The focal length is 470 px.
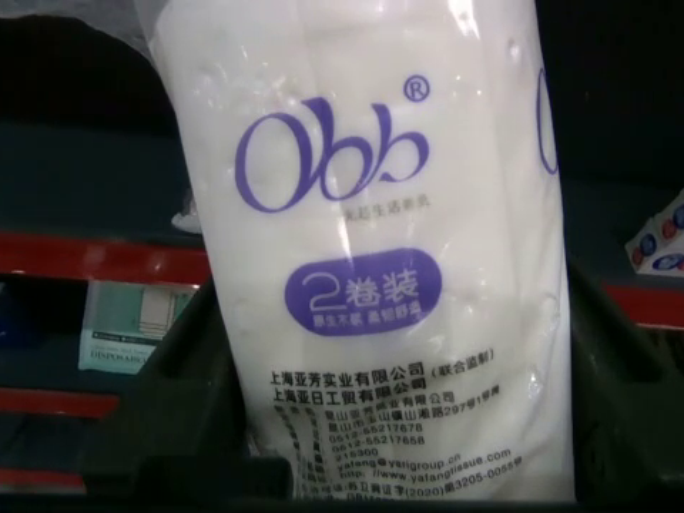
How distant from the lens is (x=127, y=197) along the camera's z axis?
432mm

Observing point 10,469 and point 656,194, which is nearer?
point 656,194

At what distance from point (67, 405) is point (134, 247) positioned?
1.585ft

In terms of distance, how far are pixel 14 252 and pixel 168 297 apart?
342 millimetres

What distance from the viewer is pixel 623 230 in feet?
1.492

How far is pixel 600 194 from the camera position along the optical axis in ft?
1.586

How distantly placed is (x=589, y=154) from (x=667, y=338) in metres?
0.501

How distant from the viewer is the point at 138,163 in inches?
18.12

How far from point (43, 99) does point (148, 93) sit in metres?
0.109

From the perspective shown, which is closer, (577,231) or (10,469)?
(577,231)

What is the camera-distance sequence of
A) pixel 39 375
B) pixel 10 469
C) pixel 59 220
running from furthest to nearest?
pixel 10 469 > pixel 39 375 > pixel 59 220

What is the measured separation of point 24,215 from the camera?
16.28 inches

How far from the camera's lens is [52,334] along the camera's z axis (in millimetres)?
776

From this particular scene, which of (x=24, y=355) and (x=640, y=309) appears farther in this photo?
(x=24, y=355)

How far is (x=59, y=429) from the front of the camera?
105.2cm

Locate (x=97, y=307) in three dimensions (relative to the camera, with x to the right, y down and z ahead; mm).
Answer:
(-388, 82, 748)

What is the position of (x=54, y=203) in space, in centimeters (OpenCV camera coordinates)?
(-25.9, -4.8, 42.5)

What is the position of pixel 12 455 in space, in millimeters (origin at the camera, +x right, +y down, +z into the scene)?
(-723, 436, 1030)

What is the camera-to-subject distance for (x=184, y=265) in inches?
15.94

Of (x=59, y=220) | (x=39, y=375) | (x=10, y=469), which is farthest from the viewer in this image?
(x=10, y=469)

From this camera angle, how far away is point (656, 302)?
1.369 ft

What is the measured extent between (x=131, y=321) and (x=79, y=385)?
0.415 feet

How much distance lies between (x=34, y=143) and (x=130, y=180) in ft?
0.391
